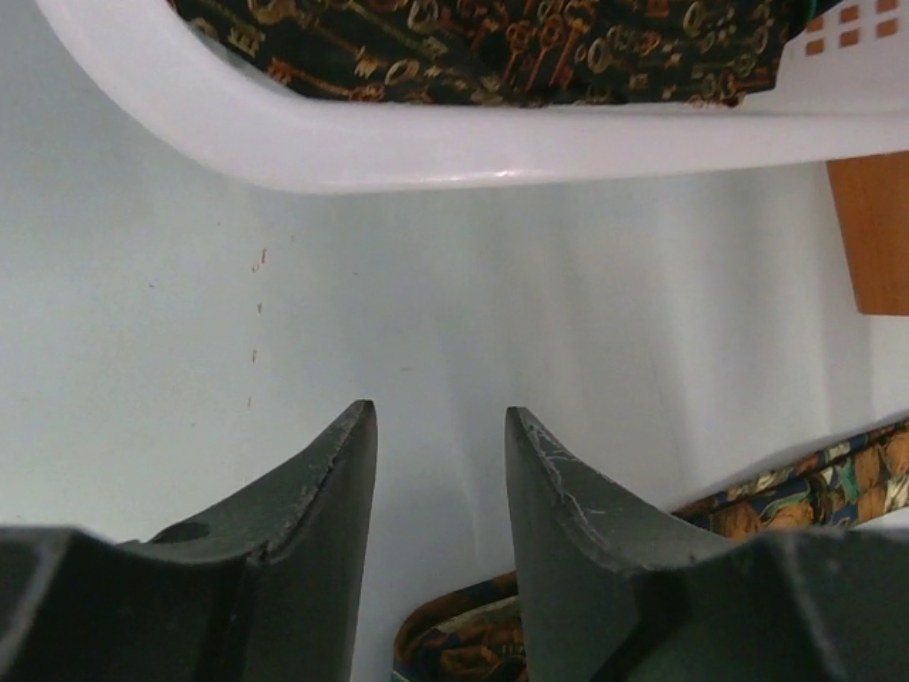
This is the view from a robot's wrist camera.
- Euclidean distance to the white plastic basket near <878, 95> from fingertips: 0.254 metres
